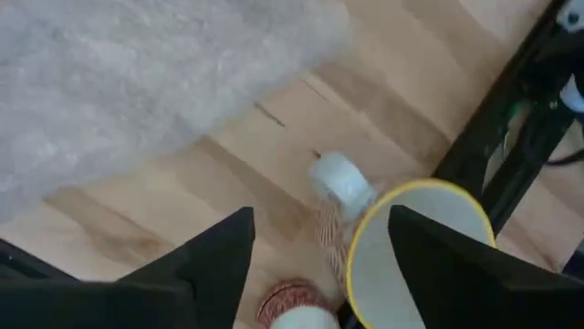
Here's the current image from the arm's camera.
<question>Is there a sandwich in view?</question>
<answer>No</answer>
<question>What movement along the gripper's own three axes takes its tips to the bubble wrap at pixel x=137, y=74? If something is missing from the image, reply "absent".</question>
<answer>5 inches left, 2 inches up and 5 inches forward in the gripper frame.</answer>
